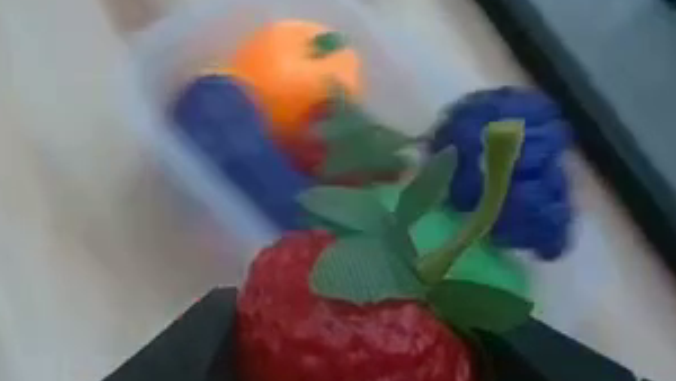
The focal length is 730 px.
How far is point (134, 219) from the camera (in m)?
0.266
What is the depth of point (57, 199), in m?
0.258
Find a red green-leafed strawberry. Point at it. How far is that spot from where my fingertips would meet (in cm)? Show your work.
Where the fingertips would meet: at (344, 314), depth ≈ 10.9 cm
Red green-leafed strawberry: at (354, 319), depth ≈ 8.4 cm
Ahead = object depth - fingertip depth = 8.4 - 10.9 = -2.5 cm
Right of the fingertips ≈ -0.1 cm
Down from the fingertips ≈ -0.4 cm
Total distance = √(ahead² + right² + down²) = √((-2.5)² + (-0.1)² + (-0.4)²) = 2.5 cm
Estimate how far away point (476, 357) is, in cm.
9.1
